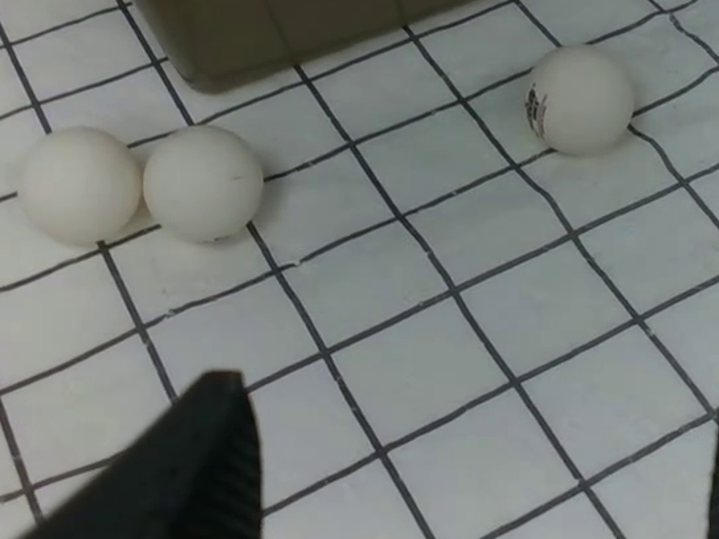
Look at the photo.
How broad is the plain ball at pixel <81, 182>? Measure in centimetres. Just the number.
4.0
